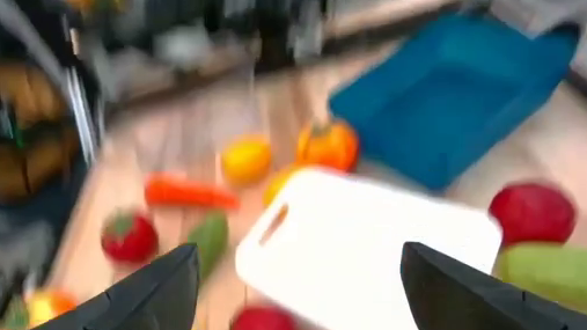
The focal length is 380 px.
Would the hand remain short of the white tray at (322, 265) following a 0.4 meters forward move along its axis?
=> no
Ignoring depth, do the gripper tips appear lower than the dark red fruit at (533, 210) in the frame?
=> Yes.
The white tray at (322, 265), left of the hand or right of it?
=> Right.
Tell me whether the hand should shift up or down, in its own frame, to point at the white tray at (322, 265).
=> In the gripper frame, pointing straight at the white tray at (322, 265) requires the gripper to move down.
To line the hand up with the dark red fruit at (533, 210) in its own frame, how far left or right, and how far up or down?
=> The in-plane displacement from the gripper axis to the dark red fruit at (533, 210) amounts to 225 millimeters right and 71 millimeters down.
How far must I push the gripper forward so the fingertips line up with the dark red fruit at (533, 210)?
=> 207 millimeters.
